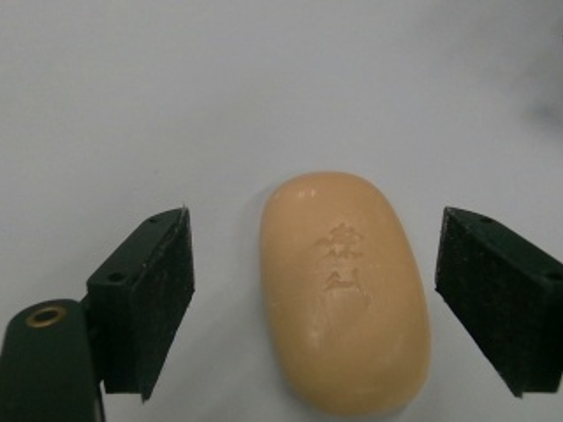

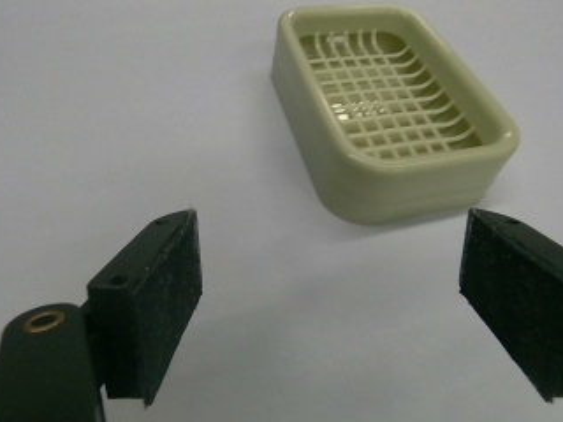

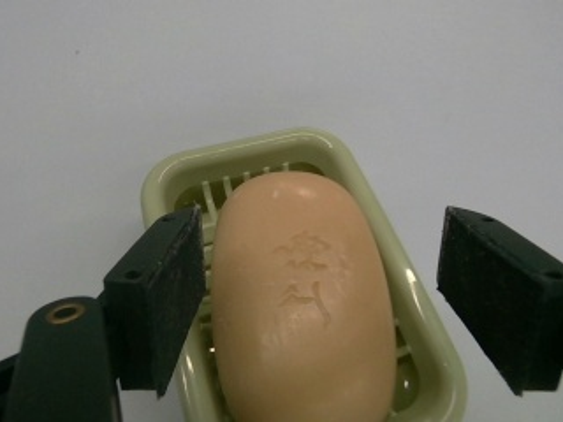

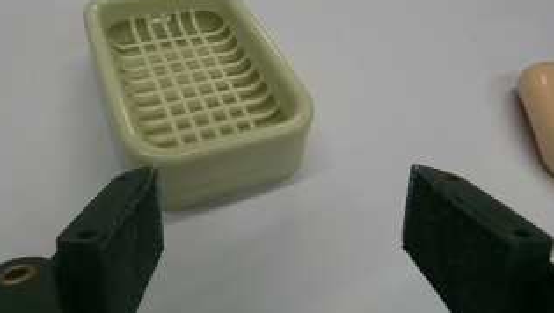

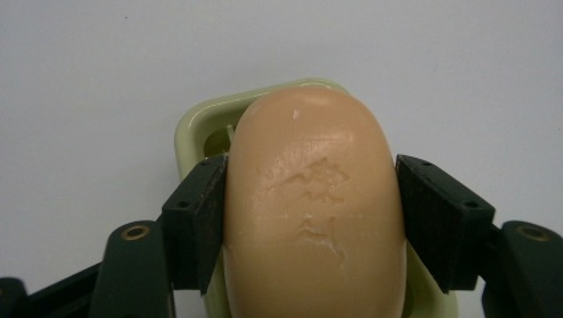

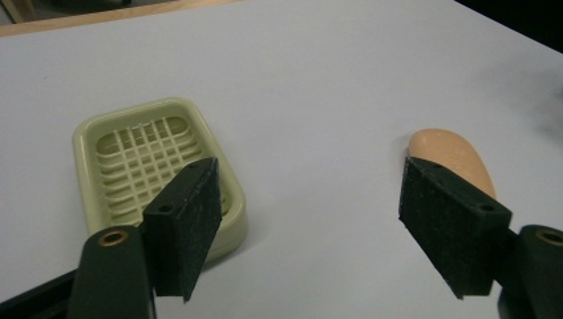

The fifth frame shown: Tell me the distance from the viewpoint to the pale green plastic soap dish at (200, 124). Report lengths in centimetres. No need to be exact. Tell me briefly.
Somewhere near 13 centimeters.

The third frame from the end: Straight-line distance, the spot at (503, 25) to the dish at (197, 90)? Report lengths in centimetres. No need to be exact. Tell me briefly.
Straight line: 26 centimeters.

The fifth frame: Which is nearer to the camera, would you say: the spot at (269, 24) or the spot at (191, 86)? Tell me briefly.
Closer: the spot at (191, 86)

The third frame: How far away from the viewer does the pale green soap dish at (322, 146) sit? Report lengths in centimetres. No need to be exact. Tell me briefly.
Maybe 16 centimeters.

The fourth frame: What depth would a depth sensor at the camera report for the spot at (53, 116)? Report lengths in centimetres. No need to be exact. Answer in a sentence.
The depth is 18 centimeters.

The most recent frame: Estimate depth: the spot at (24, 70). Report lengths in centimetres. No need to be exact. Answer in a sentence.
The camera is 28 centimeters from the spot at (24, 70).

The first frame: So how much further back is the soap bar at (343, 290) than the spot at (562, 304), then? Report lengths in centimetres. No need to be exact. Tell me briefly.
6 centimeters behind.

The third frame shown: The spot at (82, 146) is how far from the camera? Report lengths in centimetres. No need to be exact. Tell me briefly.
Depth: 18 centimeters.

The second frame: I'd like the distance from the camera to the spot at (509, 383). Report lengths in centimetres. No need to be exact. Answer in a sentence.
The depth is 13 centimeters.

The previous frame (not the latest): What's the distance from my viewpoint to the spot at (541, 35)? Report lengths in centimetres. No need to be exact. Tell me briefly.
About 21 centimeters from the camera.

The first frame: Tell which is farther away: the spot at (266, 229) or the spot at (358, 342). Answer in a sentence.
That would be the spot at (266, 229).

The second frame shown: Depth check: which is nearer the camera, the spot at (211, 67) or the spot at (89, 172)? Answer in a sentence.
The spot at (89, 172) is in front.

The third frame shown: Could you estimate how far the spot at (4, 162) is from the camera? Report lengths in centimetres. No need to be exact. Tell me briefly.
Somewhere near 17 centimeters.

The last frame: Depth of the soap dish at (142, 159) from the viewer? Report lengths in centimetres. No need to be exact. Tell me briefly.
About 20 centimeters from the camera.

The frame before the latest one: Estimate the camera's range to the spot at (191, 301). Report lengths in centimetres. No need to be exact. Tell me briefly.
Estimated at 12 centimeters.

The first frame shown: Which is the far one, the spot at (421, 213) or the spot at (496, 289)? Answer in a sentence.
The spot at (421, 213) lies farther out.

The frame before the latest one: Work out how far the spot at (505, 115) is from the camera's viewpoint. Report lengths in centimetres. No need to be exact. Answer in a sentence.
Its depth is about 18 centimeters.

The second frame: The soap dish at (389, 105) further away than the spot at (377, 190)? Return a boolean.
true

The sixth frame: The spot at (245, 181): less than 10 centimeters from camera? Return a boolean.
false

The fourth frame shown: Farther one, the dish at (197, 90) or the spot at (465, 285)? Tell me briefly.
The dish at (197, 90), by depth.

